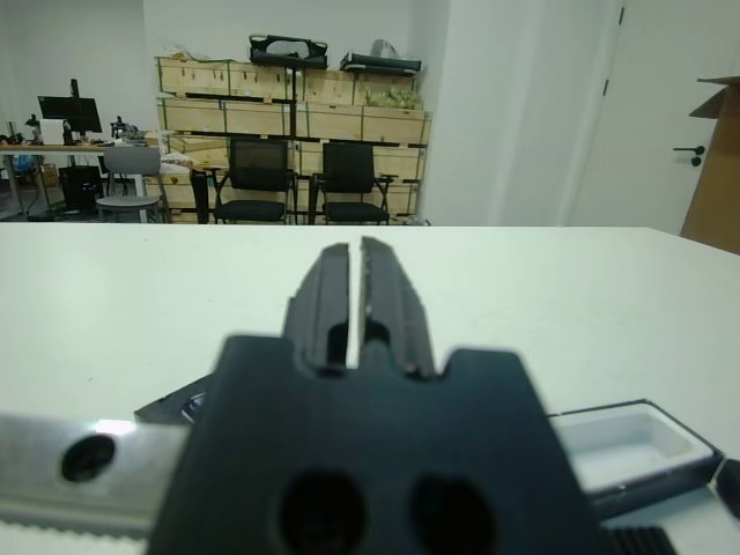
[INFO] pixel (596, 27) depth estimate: 233 centimeters
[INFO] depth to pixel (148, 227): 59 centimeters
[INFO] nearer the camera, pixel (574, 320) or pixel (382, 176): Pixel (574, 320)
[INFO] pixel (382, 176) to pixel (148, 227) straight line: 241 centimeters
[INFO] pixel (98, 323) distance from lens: 30 centimeters
